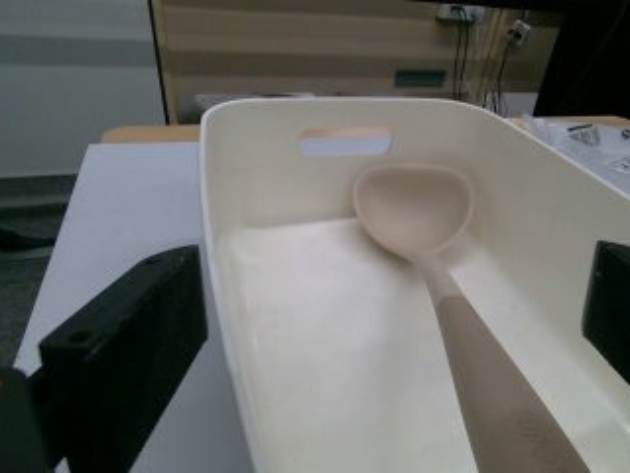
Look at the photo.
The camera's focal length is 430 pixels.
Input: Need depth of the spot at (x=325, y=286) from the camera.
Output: approximately 27.7 cm
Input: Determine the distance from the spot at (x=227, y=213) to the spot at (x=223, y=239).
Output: approximately 1.8 cm
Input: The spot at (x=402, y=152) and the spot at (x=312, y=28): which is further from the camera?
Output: the spot at (x=312, y=28)
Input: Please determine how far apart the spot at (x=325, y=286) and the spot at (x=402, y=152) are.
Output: approximately 12.0 cm
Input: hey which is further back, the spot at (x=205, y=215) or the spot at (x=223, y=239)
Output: the spot at (x=223, y=239)
